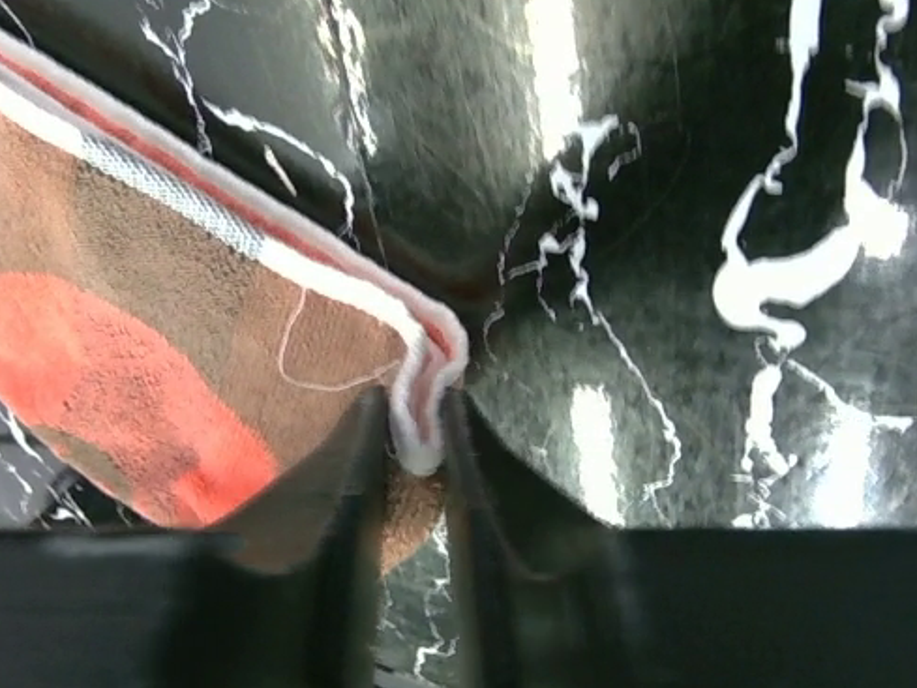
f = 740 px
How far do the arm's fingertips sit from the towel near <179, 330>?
2.7 in.
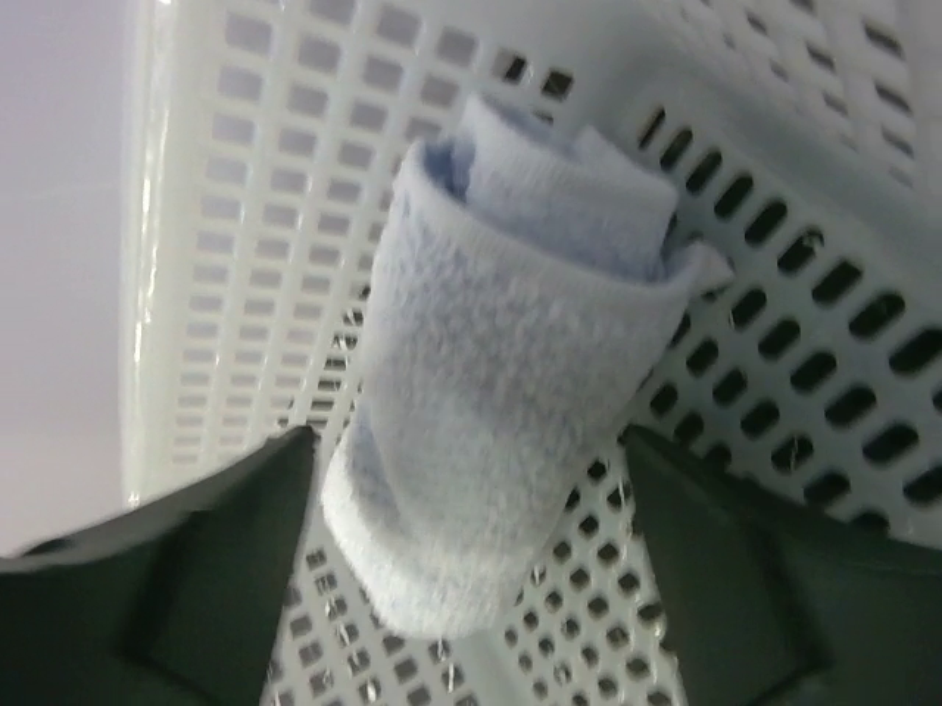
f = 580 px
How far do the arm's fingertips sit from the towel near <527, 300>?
2.0 in.
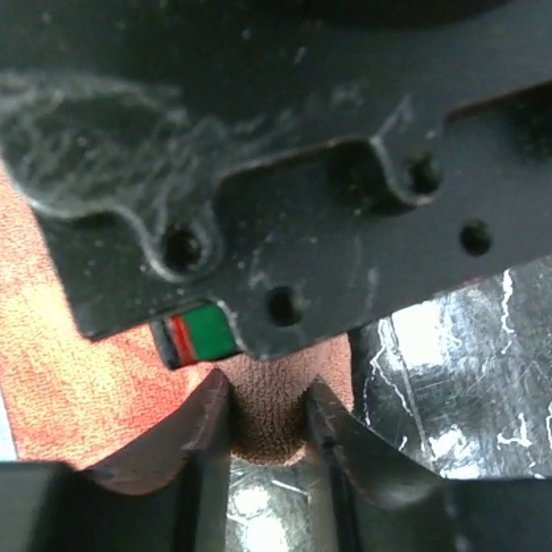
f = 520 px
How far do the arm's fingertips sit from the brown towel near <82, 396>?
2.4 in.
